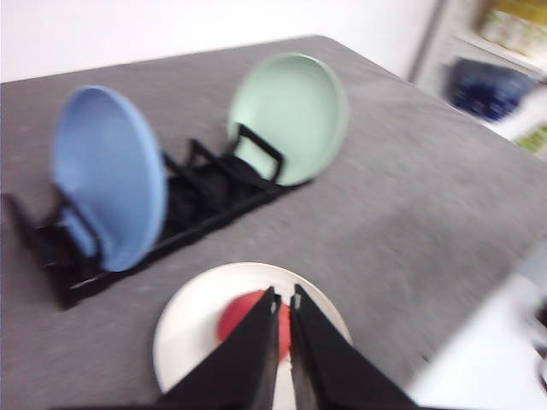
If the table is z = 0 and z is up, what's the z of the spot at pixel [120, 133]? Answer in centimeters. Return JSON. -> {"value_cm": 13.9}
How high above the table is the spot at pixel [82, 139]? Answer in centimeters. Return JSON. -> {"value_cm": 10.1}
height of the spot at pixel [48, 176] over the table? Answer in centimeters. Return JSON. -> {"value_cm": 0.0}
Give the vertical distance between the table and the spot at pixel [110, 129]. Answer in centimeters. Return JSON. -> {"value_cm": 13.4}
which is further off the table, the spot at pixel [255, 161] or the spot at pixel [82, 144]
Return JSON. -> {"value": "spot at pixel [82, 144]"}
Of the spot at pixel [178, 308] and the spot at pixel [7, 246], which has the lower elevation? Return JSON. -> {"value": "spot at pixel [7, 246]"}
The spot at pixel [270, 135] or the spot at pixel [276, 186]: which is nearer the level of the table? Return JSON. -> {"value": "spot at pixel [276, 186]"}
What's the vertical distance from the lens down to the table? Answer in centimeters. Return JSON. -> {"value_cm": 41.0}
